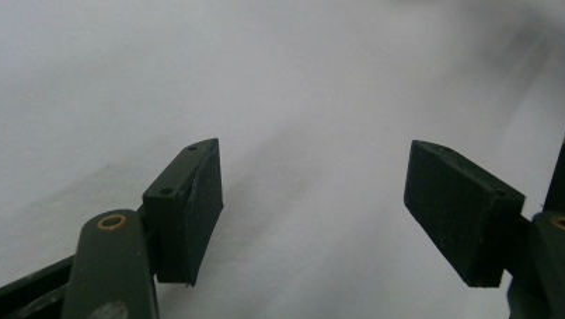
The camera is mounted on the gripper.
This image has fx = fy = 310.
Operator: Given the spot at 546,142 and the spot at 9,63, return the one farther from the camera.
A) the spot at 546,142 B) the spot at 9,63
Robot: A
Operator: distance from camera to the spot at 466,193?
A) 7.5cm B) 3.7cm
Robot: A
Operator: Work out whether the spot at 342,235 or the spot at 28,214 is the more distant one.
A) the spot at 28,214 B) the spot at 342,235
Robot: B
Operator: Give me the range from the camera to the spot at 82,234.
A) 3.6cm B) 6.3cm
Robot: B
Operator: Distance of the spot at 268,312 from the lens?
A) 24.2cm B) 12.1cm
Robot: B
